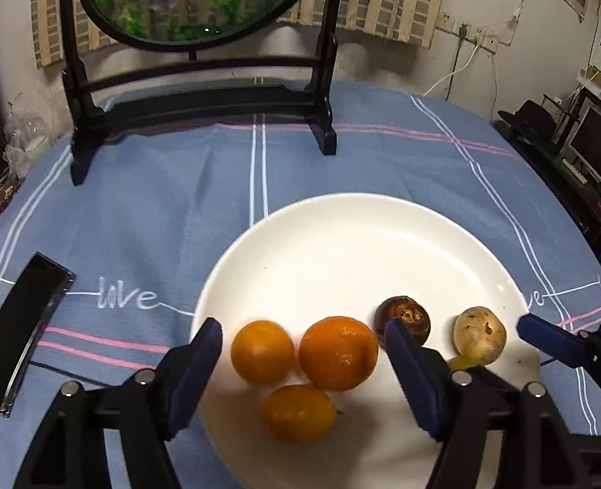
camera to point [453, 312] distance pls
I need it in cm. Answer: That's 20.1 centimeters.
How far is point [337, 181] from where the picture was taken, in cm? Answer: Estimated at 30.8 centimeters.
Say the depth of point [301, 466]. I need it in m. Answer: It's about 0.125 meters away.
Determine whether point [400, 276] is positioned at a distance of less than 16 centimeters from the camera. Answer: nope
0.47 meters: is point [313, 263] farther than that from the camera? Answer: nope
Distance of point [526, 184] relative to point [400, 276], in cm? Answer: 34.5 centimeters
